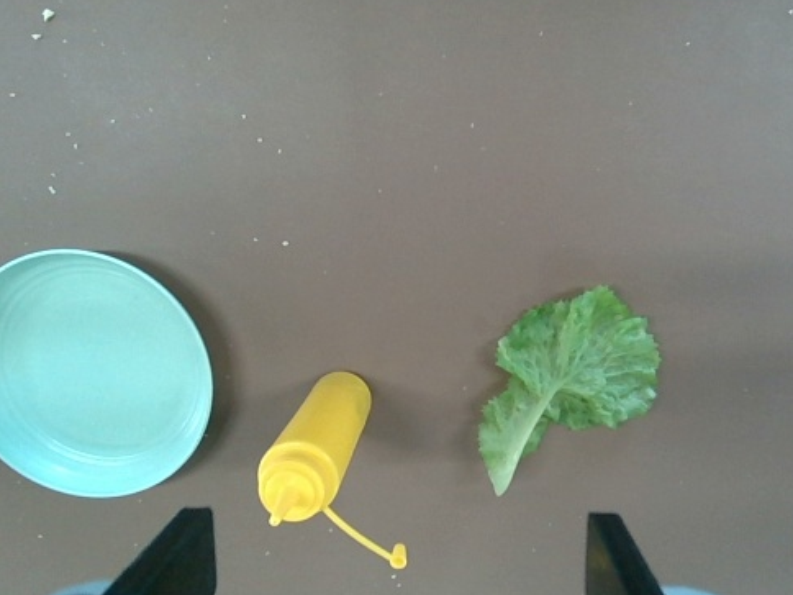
> Which side of the yellow squeeze bottle at (x=303, y=466), right or left from the camera's view, can a gripper come in from sideways with no risk of bumping the lettuce leaf? Answer in JSON.
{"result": "left"}
> Which direction, right or left as seen in the image, should the lettuce leaf be nudged to get it closer to the yellow squeeze bottle at (x=303, y=466)? Answer in JSON.
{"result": "left"}
> In OpenGL-style texture coordinates with v = 0 at the bottom of the image, which has the smaller v, the lettuce leaf or the yellow squeeze bottle at (x=303, y=466)? Answer in JSON.
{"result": "the yellow squeeze bottle"}
> If a waterline drawn on the image rose steadily from its bottom edge, which of the yellow squeeze bottle at (x=303, y=466) or the lettuce leaf would it reach first? Answer in JSON.
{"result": "the yellow squeeze bottle"}
